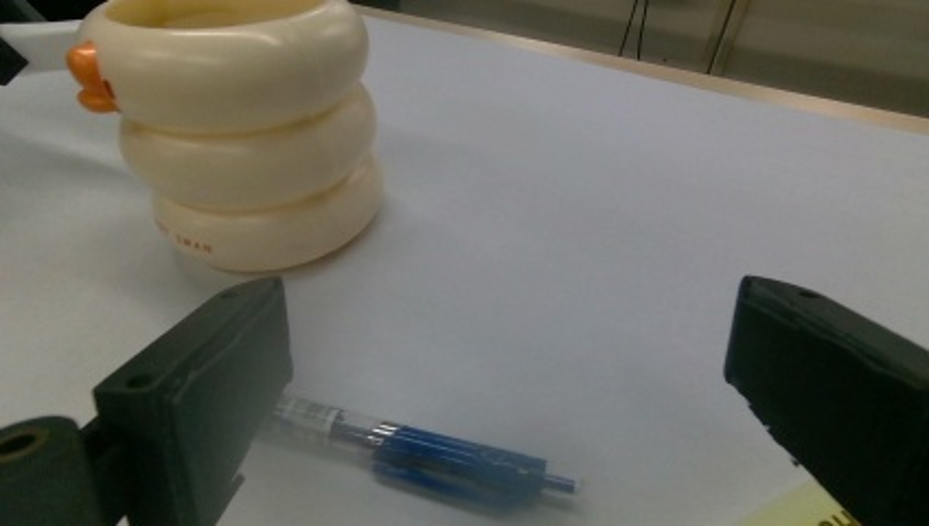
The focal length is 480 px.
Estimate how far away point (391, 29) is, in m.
0.481
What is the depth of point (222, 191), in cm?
17.2
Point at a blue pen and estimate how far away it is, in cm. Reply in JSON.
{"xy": [472, 472], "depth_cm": 13.5}
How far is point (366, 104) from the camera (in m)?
0.203
